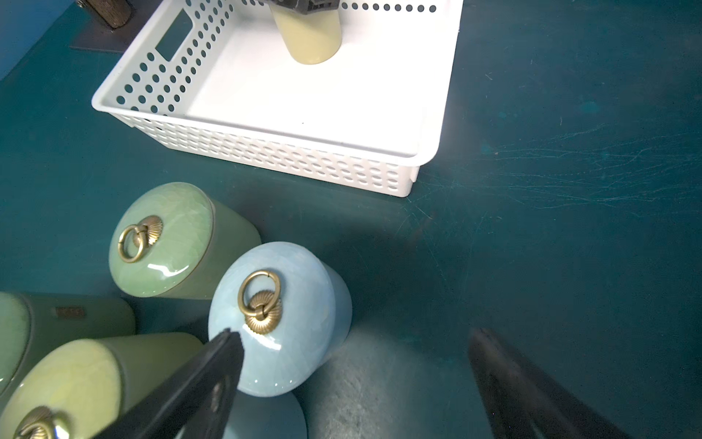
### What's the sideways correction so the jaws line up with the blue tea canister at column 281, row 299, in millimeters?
42 mm to the left

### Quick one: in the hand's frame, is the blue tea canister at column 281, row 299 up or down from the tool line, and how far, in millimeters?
23 mm down

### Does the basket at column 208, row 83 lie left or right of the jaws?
left

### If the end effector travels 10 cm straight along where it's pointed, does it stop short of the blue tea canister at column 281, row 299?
no

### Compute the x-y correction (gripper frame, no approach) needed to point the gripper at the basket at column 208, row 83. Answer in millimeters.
209 mm to the left / 81 mm up

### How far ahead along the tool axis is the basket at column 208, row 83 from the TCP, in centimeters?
32.8 cm

